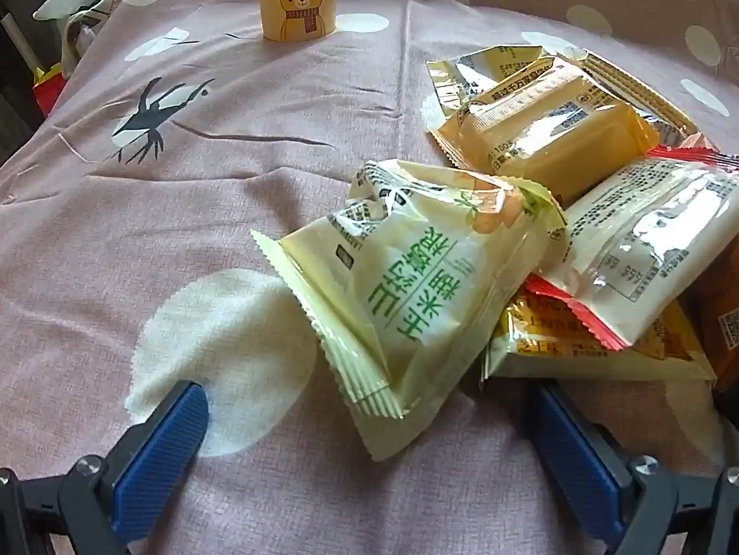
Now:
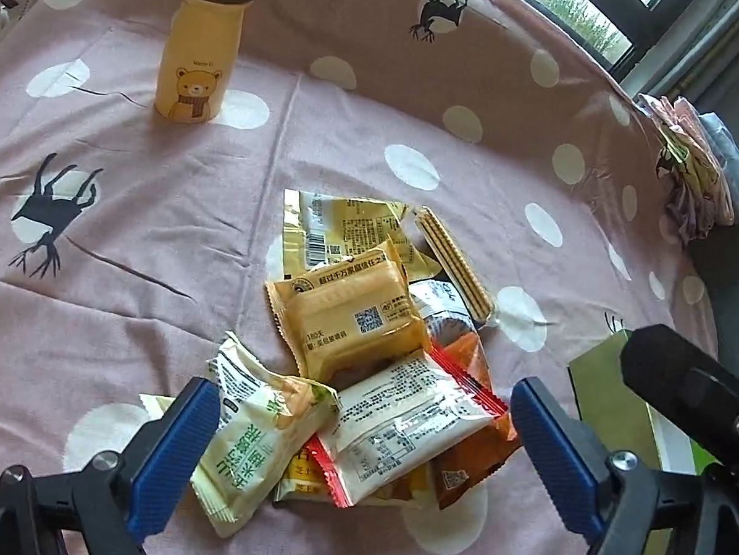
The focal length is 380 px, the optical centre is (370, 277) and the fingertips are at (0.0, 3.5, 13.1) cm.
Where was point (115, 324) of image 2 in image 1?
[229, 188]
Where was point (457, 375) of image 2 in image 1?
[701, 159]
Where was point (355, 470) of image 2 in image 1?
[616, 293]
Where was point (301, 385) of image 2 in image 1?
[503, 183]
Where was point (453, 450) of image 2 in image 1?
[735, 252]
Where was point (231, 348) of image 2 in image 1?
[389, 162]
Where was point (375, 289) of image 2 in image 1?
[564, 86]
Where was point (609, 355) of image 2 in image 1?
out of view
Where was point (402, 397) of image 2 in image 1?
[647, 187]
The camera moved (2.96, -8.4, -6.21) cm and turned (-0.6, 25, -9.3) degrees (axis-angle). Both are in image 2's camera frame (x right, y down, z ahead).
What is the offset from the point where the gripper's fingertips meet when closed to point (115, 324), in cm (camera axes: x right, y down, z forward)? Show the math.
Same point in image 1: (229, 188)
Lens distortion: too large to triangulate
Depth ~ 18.0 cm
Right of the camera ~ -14.6 cm
Down from the camera ~ 2.7 cm
Offset = (right, down, depth) - fingertips = (-14.6, 2.7, 18.0) - (0.0, 3.5, 13.1) = (-14.6, -0.8, 4.9) cm
Would the fingertips close on that exact spot? no
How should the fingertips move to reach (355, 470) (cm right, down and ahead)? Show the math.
Same point in image 1: (616, 293)
Lens distortion: too large to triangulate
Depth ~ 16.8 cm
Right of the camera ~ -0.8 cm
Down from the camera ~ 9.4 cm
Offset = (right, down, depth) - fingertips = (-0.8, 9.4, 16.8) - (0.0, 3.5, 13.1) = (-0.8, 5.9, 3.7) cm
Would the fingertips close on that exact spot? no
